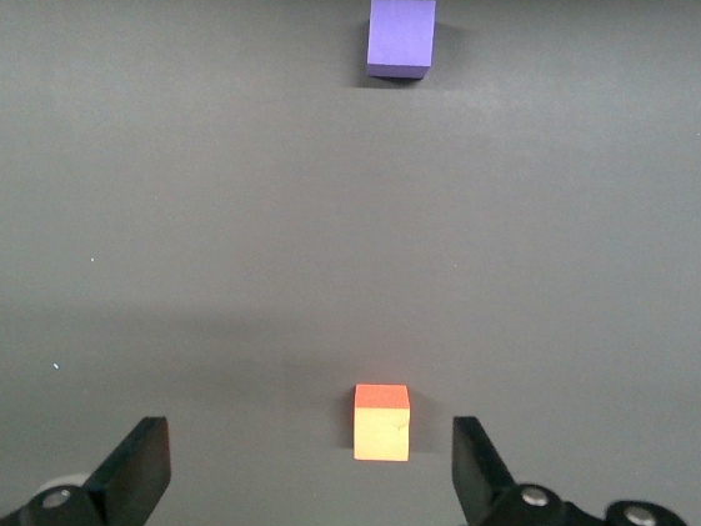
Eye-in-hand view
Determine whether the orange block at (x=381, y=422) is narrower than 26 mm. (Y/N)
N
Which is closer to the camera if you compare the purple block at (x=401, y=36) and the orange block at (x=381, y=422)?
purple block
